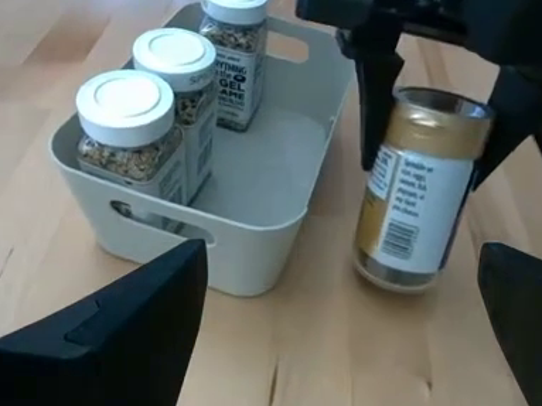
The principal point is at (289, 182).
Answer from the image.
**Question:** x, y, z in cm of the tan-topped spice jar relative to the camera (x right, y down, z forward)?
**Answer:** (6.4, 0.5, 23.6)

